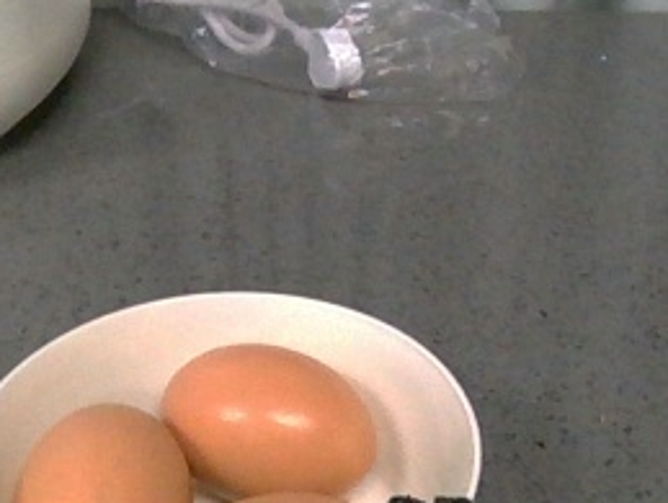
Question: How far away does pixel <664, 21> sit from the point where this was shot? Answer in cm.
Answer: Roughly 65.1 cm from the viewpoint.

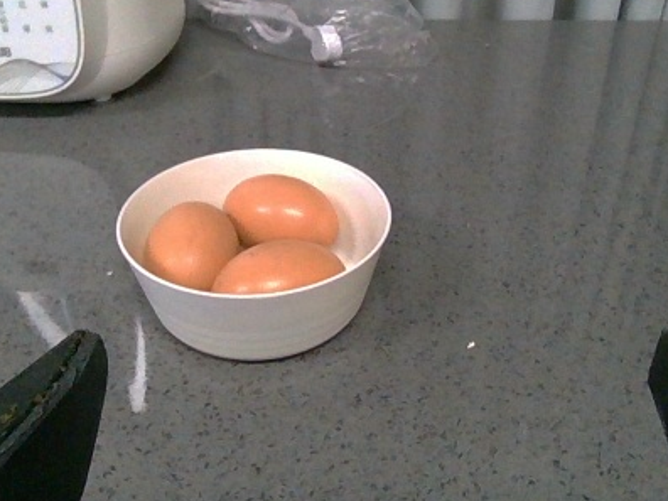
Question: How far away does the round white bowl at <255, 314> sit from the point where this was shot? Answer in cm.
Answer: Roughly 25.2 cm from the viewpoint.

